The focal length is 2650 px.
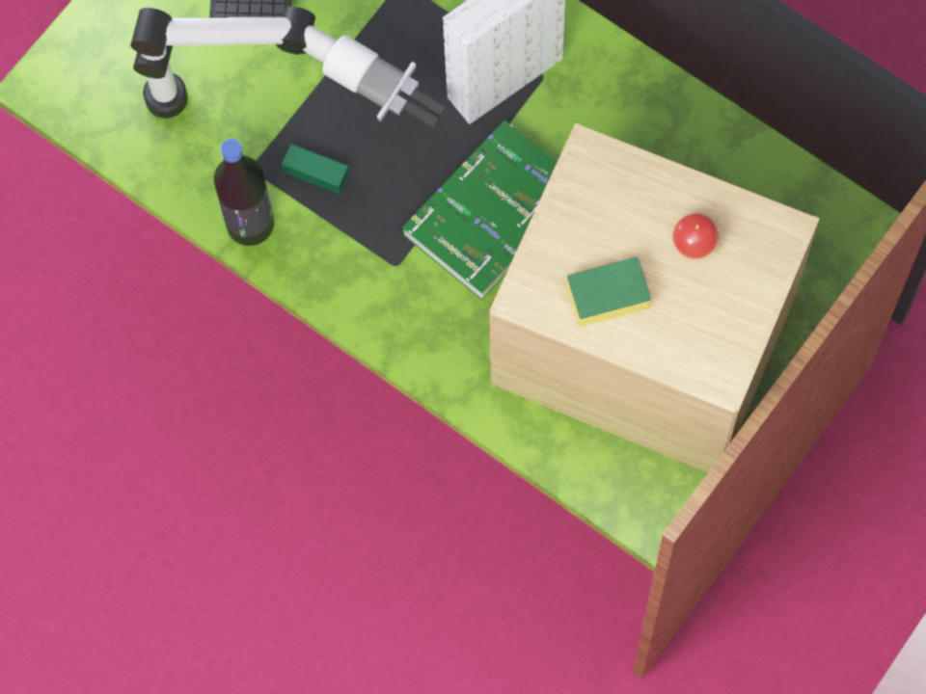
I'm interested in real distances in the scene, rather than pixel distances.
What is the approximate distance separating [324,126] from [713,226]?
29.85 inches

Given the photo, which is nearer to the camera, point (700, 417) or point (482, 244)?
point (700, 417)

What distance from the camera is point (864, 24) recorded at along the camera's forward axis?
5034mm

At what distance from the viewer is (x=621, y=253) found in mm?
3779

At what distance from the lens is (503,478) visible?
475.9cm

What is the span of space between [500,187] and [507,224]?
6.2 cm

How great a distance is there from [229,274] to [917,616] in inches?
54.81

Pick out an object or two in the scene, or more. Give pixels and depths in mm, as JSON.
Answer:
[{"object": "block", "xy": [315, 169], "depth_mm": 4141}, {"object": "box", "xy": [499, 49], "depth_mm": 4020}]

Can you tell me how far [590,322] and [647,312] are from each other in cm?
8.4

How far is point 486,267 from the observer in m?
4.088

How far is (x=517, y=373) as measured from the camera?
12.981 feet

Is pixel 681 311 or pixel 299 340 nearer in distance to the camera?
pixel 681 311

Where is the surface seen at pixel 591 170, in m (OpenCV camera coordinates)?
(0.185, -0.255, 3.821)

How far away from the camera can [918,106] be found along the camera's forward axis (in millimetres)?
4066

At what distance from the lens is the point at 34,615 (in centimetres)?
469.2

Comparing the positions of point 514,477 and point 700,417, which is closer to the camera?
point 700,417

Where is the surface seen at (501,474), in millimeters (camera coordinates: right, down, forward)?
(68, 229, 4761)

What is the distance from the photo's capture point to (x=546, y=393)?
3989 millimetres
